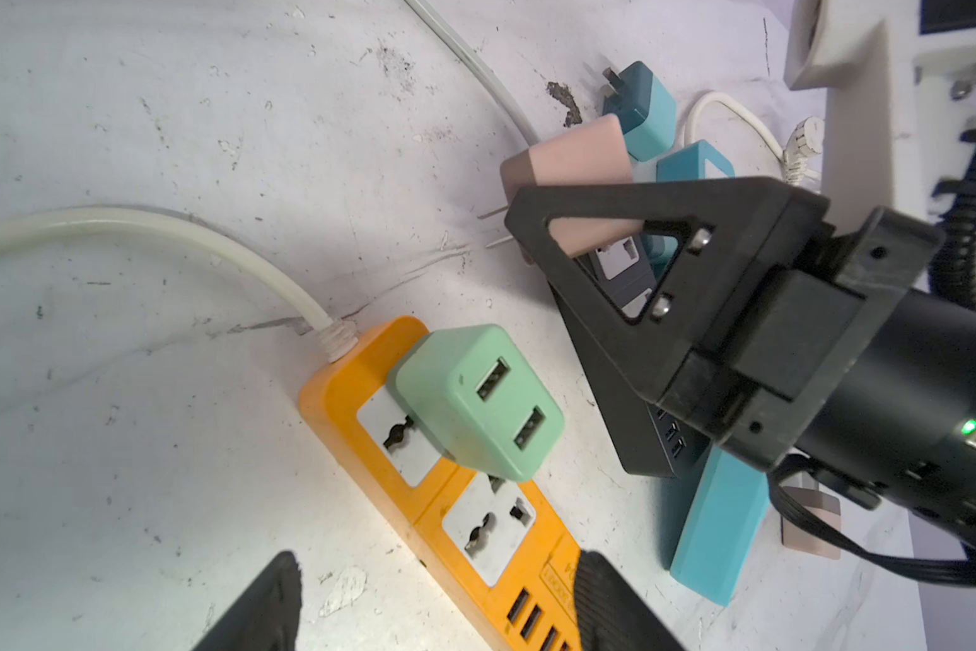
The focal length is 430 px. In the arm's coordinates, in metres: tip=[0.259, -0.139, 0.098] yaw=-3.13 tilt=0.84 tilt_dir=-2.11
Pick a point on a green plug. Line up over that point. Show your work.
Green plug: at (479, 401)
Where the gripper would land: (332, 520)
Error right in the image ≈ 0.014 m
Error up in the image ≈ 0.038 m
Image right, in the arm's axes = (cos(yaw), sin(yaw)) = (cos(-3.13), sin(-3.13)) = (-1.000, -0.012)
Image up, in the arm's axes = (-sin(yaw), cos(yaw)) = (0.012, -1.000)
Move = error right · image right + error up · image up = 0.014 · (-1.000, -0.012) + 0.038 · (0.012, -1.000) = (-0.014, -0.038) m
Goal = tip + move = (0.259, -0.139) + (-0.014, -0.038) = (0.245, -0.177) m
Length of the move = √((-0.014)² + (-0.038)²) = 0.040 m
Already lined up (within 0.02 m)? 0.040 ≥ 0.02, so no
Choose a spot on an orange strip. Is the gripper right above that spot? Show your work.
Orange strip: at (355, 368)
Where the gripper would land: (332, 520)
Error right in the image ≈ -0.004 m
Error up in the image ≈ 0.051 m
Image right, in the arm's axes = (cos(yaw), sin(yaw)) = (cos(-3.13), sin(-3.13)) = (-1.000, -0.012)
Image up, in the arm's axes = (-sin(yaw), cos(yaw)) = (0.012, -1.000)
Move = error right · image right + error up · image up = -0.004 · (-1.000, -0.012) + 0.051 · (0.012, -1.000) = (0.005, -0.051) m
Goal = tip + move = (0.259, -0.139) + (0.005, -0.051) = (0.264, -0.190) m
Length of the move = √(0.005² + (-0.051)²) = 0.051 m
Lined up (within 0.02 m)? 0.051 ≥ 0.02, so no
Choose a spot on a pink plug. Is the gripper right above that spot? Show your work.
Pink plug: at (570, 158)
Where the gripper would land: (332, 520)
Error right in the image ≈ 0.058 m
Error up in the image ≈ 0.120 m
Image right, in the arm's axes = (cos(yaw), sin(yaw)) = (cos(-3.13), sin(-3.13)) = (-1.000, -0.012)
Image up, in the arm's axes = (-sin(yaw), cos(yaw)) = (0.012, -1.000)
Move = error right · image right + error up · image up = 0.058 · (-1.000, -0.012) + 0.120 · (0.012, -1.000) = (-0.057, -0.121) m
Goal = tip + move = (0.259, -0.139) + (-0.057, -0.121) = (0.202, -0.260) m
Length of the move = √((-0.057)² + (-0.121)²) = 0.134 m
Lined up (within 0.02 m)? 0.134 ≥ 0.02, so no
